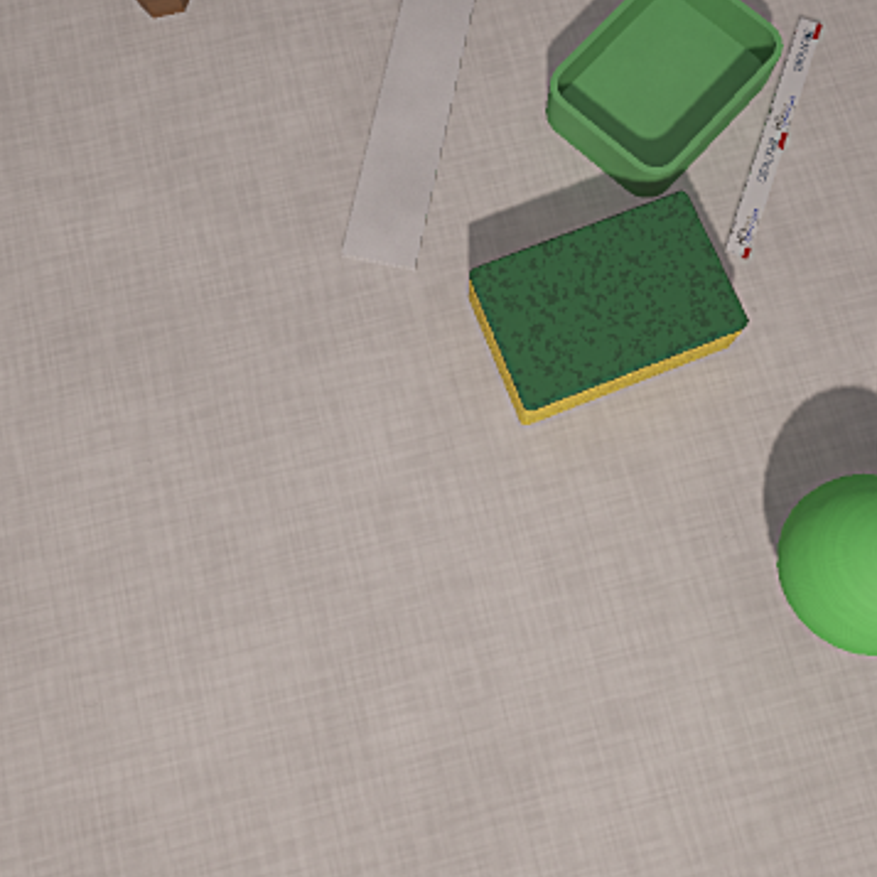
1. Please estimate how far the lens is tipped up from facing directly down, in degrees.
11
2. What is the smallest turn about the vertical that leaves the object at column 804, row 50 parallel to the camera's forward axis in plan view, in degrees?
24
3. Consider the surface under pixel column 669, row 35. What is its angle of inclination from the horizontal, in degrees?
0
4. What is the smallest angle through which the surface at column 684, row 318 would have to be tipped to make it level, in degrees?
0
